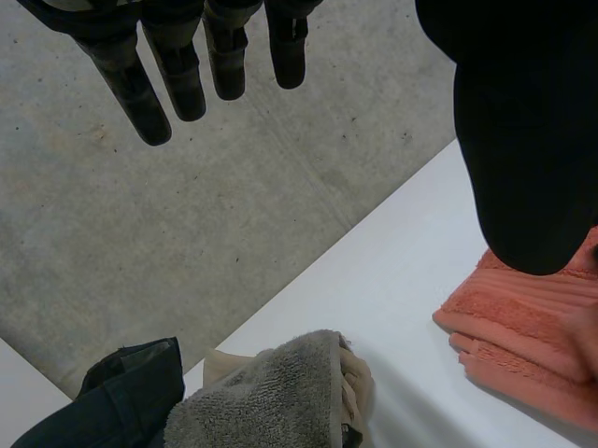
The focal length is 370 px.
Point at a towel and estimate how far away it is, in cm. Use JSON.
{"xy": [300, 394], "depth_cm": 26.2}
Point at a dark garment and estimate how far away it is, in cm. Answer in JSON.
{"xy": [125, 400], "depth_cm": 29.4}
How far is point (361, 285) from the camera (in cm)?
50.9
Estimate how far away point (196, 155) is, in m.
0.64
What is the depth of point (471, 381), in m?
0.27
